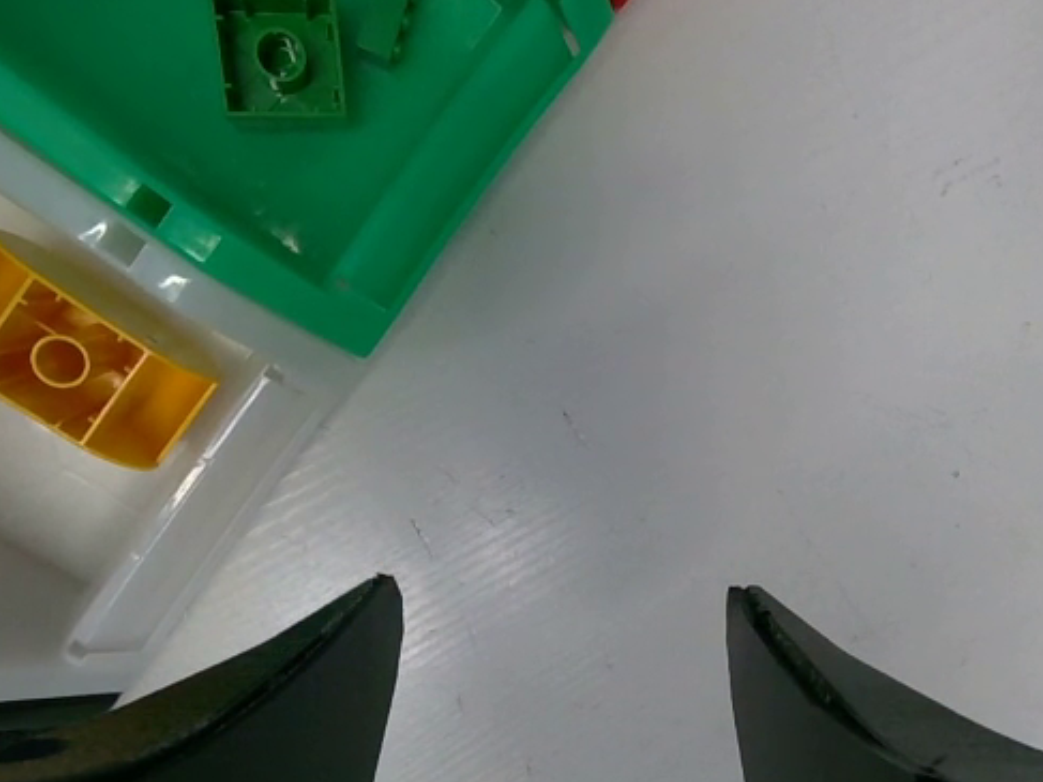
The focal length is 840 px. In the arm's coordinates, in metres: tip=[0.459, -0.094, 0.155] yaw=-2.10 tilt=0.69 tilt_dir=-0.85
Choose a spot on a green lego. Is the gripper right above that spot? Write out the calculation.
Green lego: at (277, 33)
Where the gripper would land: (477, 453)
Gap right in the image ≈ -0.052 m
Gap up in the image ≈ 0.119 m
Image right, in the arm's axes = (cos(yaw), sin(yaw)) = (cos(-2.10), sin(-2.10)) = (-0.505, -0.863)
Image up, in the arm's axes = (-sin(yaw), cos(yaw)) = (0.863, -0.505)
Move = gap right × image right + gap up × image up = -0.052 × (-0.505, -0.863) + 0.119 × (0.863, -0.505) = (0.129, -0.015) m
Target = tip + move = (0.459, -0.094) + (0.129, -0.015) = (0.588, -0.109) m
Distance to move = √(0.129² + (-0.015)²) = 0.130 m
Lined up (within 0.02 m)? 0.130 ≥ 0.02, so no
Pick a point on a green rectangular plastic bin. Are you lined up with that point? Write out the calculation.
Green rectangular plastic bin: at (324, 213)
Where the gripper would land: (477, 453)
Gap right in the image ≈ -0.044 m
Gap up in the image ≈ 0.076 m
Image right, in the arm's axes = (cos(yaw), sin(yaw)) = (cos(-2.10), sin(-2.10)) = (-0.505, -0.863)
Image up, in the arm's axes = (-sin(yaw), cos(yaw)) = (0.863, -0.505)
Move = gap right × image right + gap up × image up = -0.044 × (-0.505, -0.863) + 0.076 × (0.863, -0.505) = (0.088, 0.000) m
Target = tip + move = (0.459, -0.094) + (0.088, 0.000) = (0.547, -0.094) m
Distance to move = √(0.088² + 0.000²) = 0.088 m
Lined up (within 0.02 m)? 0.088 ≥ 0.02, so no
